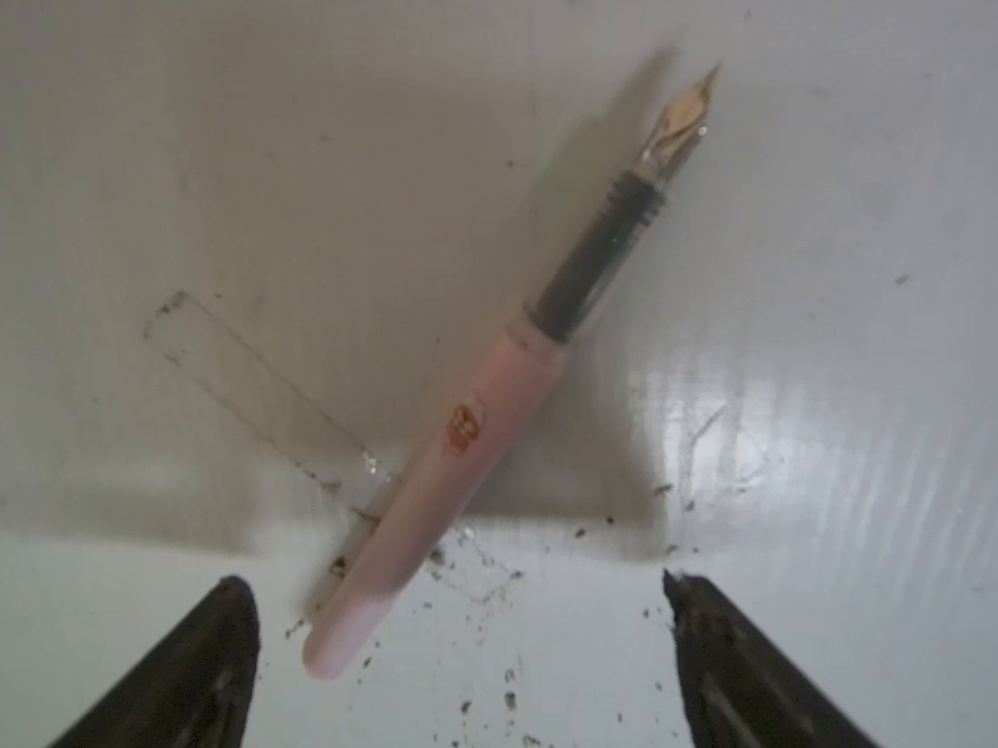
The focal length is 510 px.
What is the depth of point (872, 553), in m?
0.10
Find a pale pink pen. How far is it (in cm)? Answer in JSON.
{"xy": [517, 375], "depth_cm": 8.7}
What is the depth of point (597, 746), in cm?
12.2
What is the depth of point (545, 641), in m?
0.11
